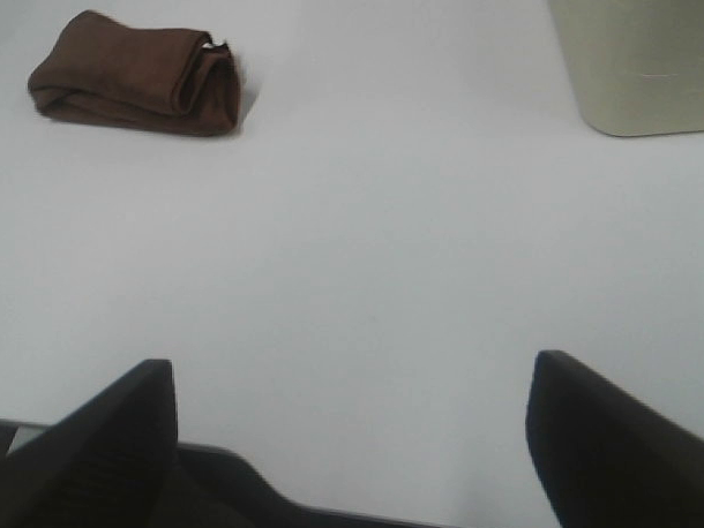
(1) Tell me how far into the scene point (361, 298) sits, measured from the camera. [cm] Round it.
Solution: Roughly 38 cm.
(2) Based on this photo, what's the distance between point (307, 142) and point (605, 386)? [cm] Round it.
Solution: Roughly 37 cm.
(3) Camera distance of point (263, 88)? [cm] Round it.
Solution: Roughly 48 cm.
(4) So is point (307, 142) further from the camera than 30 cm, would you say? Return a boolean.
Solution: True
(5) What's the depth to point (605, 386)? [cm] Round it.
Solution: Roughly 10 cm.
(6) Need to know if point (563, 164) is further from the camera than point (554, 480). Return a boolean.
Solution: True
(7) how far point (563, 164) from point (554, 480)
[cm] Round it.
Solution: Roughly 35 cm.
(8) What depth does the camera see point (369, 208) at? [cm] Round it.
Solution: Roughly 41 cm.
